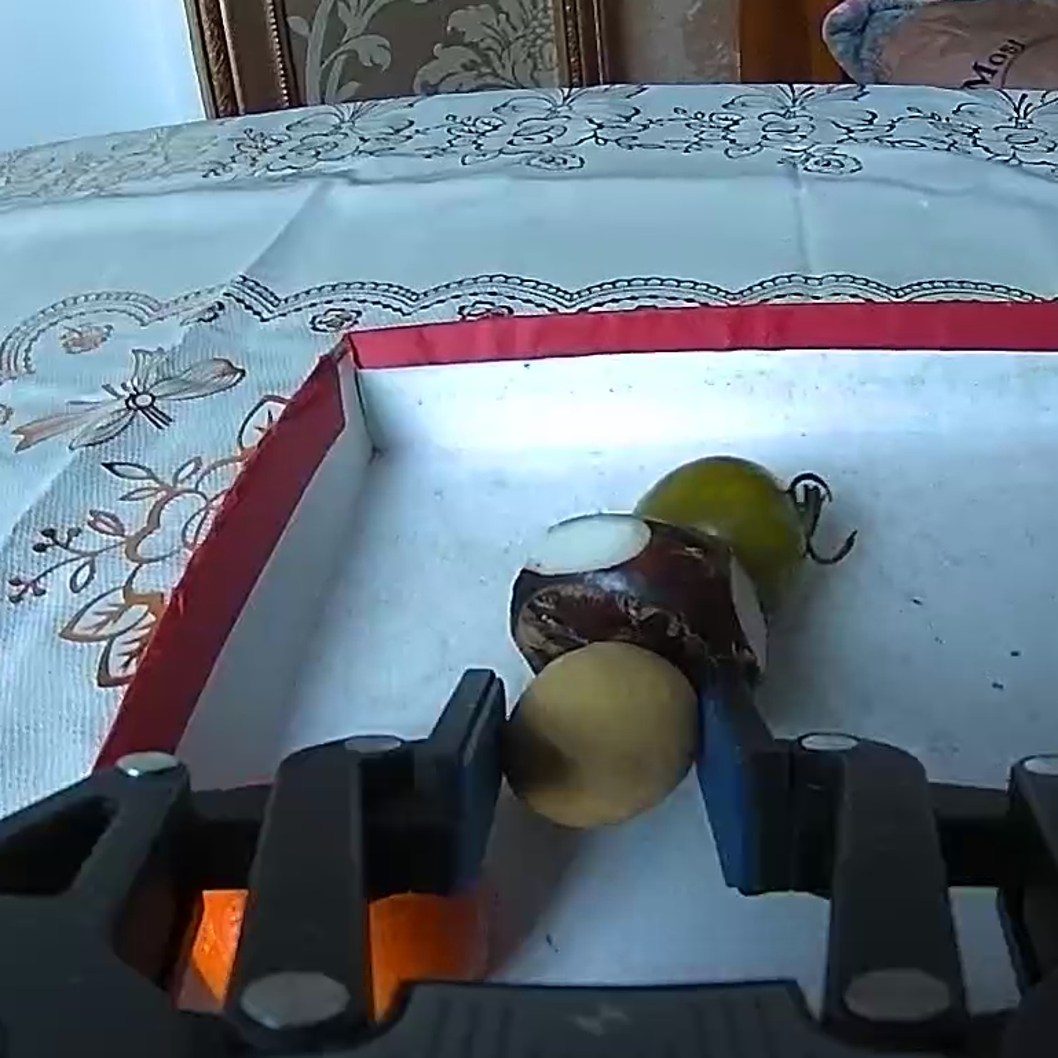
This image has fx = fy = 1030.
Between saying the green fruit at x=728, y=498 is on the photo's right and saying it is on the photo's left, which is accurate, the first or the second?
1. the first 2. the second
1

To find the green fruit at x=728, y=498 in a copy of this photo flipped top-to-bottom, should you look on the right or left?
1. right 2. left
1

